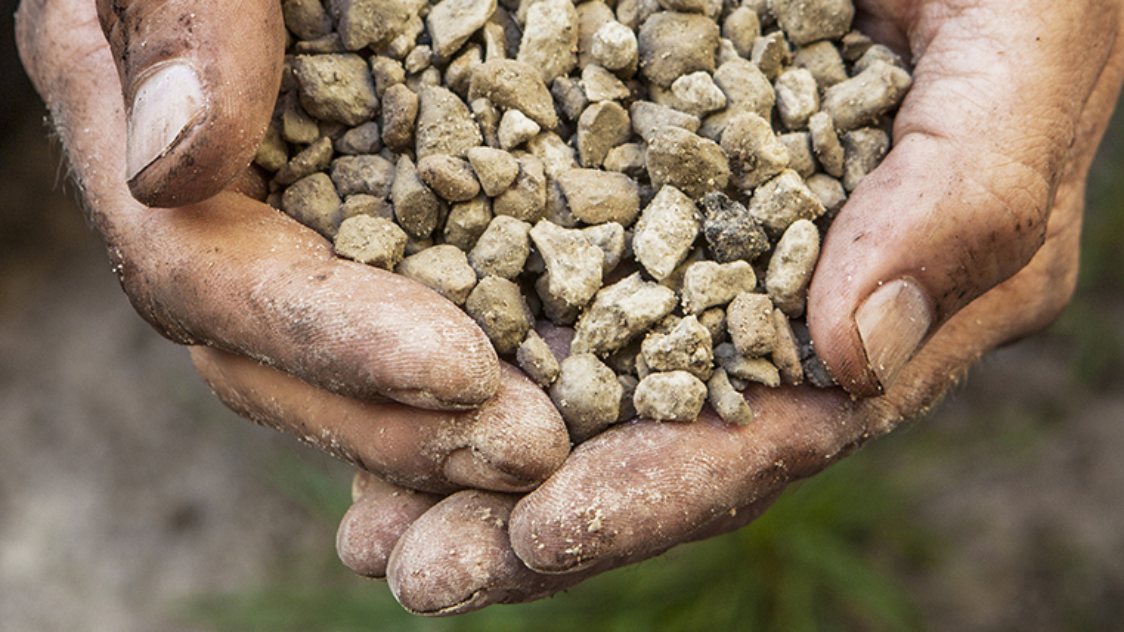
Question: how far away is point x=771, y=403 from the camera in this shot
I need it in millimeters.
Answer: About 325 millimeters.

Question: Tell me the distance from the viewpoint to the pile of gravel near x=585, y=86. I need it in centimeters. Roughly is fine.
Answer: About 35 centimeters.

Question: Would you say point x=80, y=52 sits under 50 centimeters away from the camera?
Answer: yes

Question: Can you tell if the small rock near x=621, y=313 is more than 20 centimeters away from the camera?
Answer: yes

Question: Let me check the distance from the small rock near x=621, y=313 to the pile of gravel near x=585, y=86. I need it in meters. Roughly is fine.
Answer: Roughly 0.04 meters.

